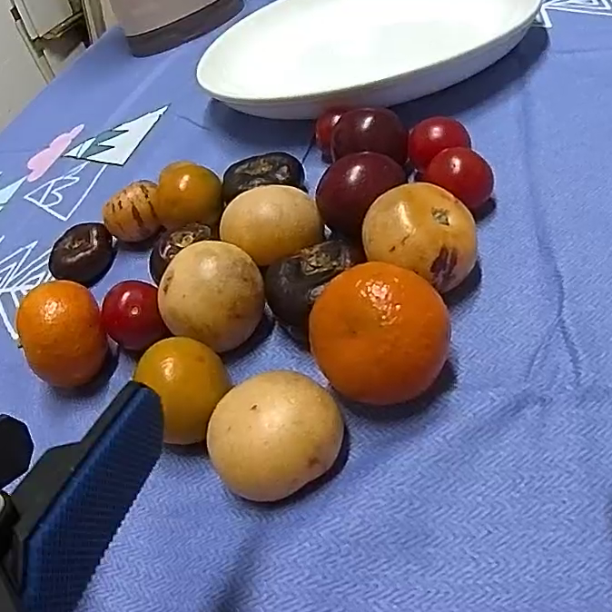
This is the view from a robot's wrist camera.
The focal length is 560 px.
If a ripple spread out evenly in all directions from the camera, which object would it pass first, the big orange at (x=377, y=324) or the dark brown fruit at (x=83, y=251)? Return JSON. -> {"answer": "the big orange"}
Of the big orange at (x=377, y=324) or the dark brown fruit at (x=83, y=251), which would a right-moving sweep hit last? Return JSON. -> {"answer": "the big orange"}
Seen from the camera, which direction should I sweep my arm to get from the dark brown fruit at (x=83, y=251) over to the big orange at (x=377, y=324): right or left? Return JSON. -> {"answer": "right"}
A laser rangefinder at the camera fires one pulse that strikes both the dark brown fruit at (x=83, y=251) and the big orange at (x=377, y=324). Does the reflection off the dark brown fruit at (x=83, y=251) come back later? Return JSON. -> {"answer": "yes"}
